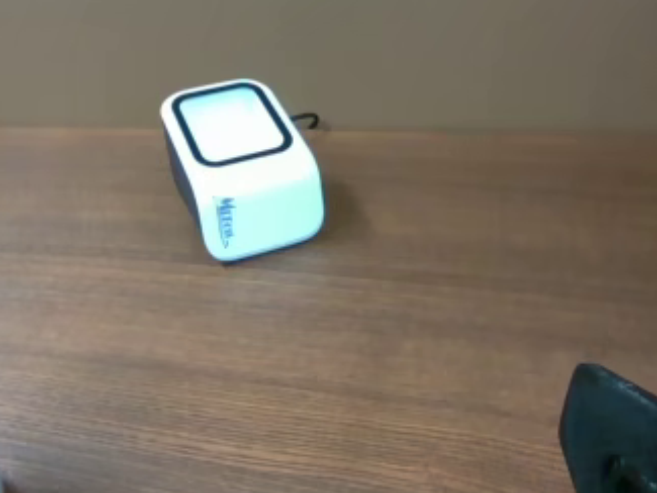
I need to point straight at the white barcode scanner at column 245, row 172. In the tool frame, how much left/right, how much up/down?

Left 0.3 centimeters / down 12.4 centimeters.

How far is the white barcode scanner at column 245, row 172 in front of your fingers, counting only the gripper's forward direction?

32.5 centimeters.

